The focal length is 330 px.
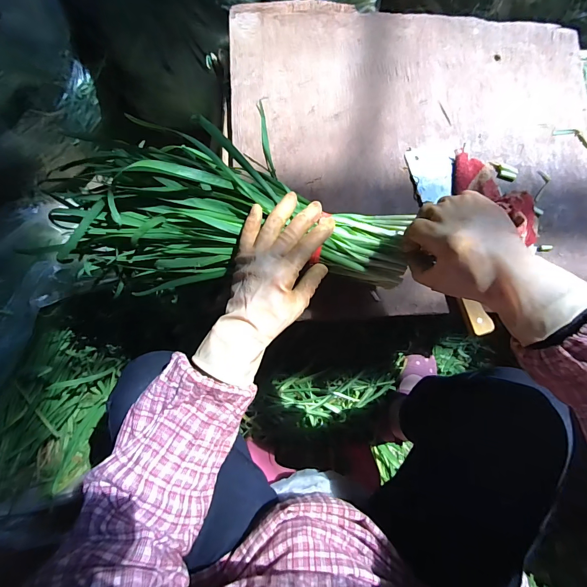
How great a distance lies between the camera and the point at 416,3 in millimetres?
644

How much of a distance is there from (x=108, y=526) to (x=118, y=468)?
43 mm

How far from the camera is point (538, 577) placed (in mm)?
607

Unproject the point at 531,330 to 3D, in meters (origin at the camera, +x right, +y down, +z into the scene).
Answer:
(0.201, 0.032, 0.280)

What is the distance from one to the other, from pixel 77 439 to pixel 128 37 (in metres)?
0.78

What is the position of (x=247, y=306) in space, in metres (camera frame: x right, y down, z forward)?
(-0.049, 0.014, 0.353)

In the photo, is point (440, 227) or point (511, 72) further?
point (511, 72)

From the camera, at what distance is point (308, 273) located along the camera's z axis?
38.6 centimetres

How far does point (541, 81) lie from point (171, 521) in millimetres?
730

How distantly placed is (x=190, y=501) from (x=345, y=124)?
50.6 centimetres

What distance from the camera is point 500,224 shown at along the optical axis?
11.90 inches

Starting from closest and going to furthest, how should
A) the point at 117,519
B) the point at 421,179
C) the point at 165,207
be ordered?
1. the point at 117,519
2. the point at 165,207
3. the point at 421,179

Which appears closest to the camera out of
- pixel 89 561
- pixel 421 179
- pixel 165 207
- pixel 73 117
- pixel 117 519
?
pixel 89 561

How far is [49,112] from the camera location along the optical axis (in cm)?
61.2

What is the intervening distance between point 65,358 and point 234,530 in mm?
471

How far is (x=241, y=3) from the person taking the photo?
0.52 m

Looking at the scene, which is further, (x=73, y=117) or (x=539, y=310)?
(x=73, y=117)

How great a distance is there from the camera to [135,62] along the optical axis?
66.8 cm

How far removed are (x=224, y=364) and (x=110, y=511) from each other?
0.16m

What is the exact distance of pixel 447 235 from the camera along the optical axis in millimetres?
298

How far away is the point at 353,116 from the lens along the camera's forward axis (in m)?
0.48

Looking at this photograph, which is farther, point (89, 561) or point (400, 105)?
point (400, 105)

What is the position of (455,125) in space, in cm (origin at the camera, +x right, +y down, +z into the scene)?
(23.6, -24.5, 48.5)
